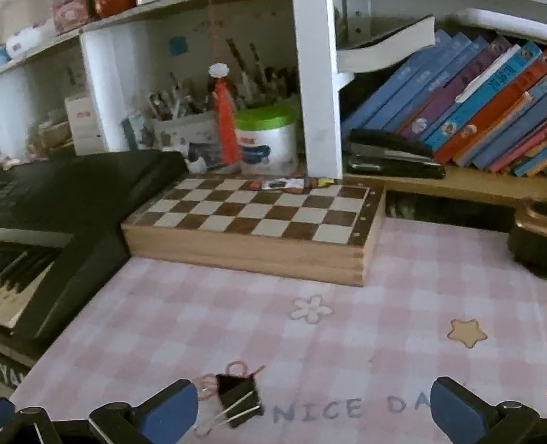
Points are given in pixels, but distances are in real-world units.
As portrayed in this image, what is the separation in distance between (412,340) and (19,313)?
0.428m

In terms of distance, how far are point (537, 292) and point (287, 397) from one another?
0.898 ft

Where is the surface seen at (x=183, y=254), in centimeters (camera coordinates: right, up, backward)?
(-10.2, -3.4, -43.7)

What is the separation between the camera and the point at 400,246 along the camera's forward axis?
425 millimetres

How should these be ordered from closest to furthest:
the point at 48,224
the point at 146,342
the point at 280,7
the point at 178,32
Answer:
the point at 146,342
the point at 48,224
the point at 280,7
the point at 178,32

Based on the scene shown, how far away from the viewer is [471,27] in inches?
16.68

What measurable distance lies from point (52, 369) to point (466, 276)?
0.427 metres

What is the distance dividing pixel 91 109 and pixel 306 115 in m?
0.476

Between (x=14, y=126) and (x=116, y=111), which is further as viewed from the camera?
(x=14, y=126)

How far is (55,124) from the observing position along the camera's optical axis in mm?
823

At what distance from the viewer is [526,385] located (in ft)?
0.791

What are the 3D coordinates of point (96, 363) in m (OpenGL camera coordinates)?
(-0.169, -0.124, -0.325)

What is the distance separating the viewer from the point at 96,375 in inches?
12.23

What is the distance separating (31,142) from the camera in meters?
0.872

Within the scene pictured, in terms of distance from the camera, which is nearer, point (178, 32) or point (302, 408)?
point (302, 408)

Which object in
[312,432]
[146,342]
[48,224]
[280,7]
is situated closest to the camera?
[312,432]

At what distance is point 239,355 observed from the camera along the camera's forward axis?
315 millimetres

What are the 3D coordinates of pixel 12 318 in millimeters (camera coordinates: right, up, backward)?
(-310, -97, -380)

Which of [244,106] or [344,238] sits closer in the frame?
[344,238]

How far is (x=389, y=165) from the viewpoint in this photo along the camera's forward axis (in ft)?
1.627

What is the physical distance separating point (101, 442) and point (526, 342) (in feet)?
1.104

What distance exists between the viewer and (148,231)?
44.3cm

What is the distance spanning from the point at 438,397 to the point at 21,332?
426mm
